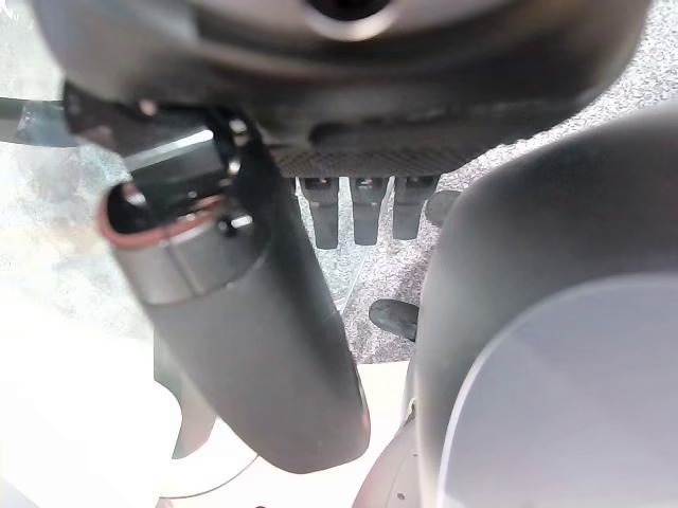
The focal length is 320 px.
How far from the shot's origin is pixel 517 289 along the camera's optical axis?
0.097 meters

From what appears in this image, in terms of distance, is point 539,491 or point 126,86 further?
point 539,491

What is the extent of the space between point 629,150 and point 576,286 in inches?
1.68

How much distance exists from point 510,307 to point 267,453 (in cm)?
8.2

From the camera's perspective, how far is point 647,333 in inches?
3.76

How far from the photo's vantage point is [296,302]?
0.223 ft

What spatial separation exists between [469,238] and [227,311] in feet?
0.291

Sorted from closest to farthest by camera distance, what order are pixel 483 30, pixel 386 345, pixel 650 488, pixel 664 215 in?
1. pixel 483 30
2. pixel 664 215
3. pixel 650 488
4. pixel 386 345

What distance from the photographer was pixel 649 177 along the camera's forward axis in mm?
85

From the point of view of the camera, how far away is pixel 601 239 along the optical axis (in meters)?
0.087

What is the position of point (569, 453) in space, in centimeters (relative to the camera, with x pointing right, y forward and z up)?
(8.0, 10.8, -6.5)

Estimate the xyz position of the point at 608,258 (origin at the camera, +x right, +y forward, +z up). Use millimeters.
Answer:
(72, 84, 1)

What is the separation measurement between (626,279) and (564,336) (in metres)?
0.024

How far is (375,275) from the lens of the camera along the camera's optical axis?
677 mm

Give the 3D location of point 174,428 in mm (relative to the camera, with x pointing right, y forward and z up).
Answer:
(-222, 443, -226)

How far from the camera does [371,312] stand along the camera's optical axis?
0.692 m

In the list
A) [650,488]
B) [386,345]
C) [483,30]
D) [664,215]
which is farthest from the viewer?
[386,345]

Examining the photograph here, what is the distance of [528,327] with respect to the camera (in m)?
0.092

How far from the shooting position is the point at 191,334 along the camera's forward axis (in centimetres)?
6.4

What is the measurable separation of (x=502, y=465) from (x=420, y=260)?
0.553 meters

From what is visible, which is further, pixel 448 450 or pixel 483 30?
pixel 448 450

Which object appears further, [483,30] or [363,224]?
[363,224]
